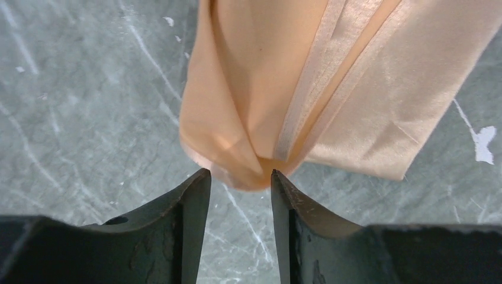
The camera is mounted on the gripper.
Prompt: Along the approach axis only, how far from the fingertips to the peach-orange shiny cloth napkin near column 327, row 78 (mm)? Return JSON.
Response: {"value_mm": 45}

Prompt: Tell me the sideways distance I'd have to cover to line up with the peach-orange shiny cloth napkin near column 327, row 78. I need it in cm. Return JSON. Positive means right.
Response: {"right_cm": 5.1}

